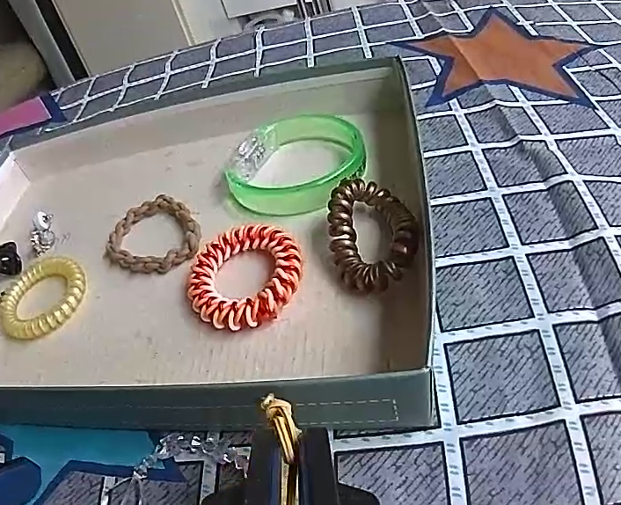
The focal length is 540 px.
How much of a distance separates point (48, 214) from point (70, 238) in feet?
0.152

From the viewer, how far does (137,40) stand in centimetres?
104.8

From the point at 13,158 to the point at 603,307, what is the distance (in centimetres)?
39.1

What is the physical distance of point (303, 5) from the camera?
1.078 meters

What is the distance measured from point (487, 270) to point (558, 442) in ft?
0.268

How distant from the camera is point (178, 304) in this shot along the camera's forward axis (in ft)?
0.788

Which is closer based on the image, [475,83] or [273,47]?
[475,83]

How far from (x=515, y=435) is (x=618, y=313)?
0.067 m

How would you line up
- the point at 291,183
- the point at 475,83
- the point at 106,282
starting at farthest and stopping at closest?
the point at 475,83, the point at 291,183, the point at 106,282

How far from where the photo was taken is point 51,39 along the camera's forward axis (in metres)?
1.045

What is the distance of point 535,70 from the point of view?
0.326 meters

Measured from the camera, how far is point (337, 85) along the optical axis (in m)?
0.313

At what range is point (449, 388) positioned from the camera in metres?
0.184

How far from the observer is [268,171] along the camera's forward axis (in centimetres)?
29.8

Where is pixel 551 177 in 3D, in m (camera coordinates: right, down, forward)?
(0.118, -0.039, 0.245)

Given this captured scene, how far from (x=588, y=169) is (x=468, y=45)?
16.1 centimetres

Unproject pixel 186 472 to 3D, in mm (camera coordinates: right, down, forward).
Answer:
(-45, 80, 183)

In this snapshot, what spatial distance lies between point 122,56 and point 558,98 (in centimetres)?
101.4

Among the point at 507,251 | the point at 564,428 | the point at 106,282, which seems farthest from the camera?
the point at 106,282

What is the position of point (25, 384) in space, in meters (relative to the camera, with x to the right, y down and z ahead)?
(-0.136, 0.061, 0.228)

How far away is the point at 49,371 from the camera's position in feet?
0.753

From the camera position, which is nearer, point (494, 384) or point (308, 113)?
point (494, 384)

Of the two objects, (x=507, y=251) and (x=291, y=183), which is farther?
(x=291, y=183)
